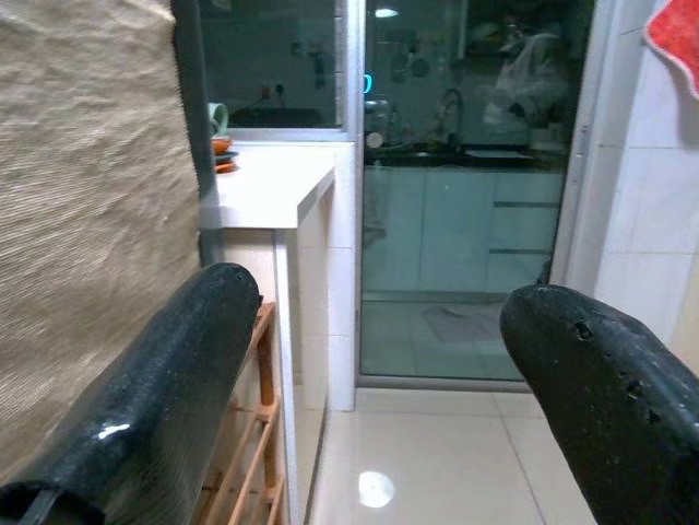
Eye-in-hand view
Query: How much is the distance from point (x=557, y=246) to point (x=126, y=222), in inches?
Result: 41.9 inches
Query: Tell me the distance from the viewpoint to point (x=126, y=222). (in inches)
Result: 12.2 inches
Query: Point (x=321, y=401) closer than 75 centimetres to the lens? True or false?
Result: false
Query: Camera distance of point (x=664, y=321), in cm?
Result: 103.2 centimetres
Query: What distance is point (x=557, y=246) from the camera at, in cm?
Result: 112.0 centimetres
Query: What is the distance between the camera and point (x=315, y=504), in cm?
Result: 95.4 centimetres
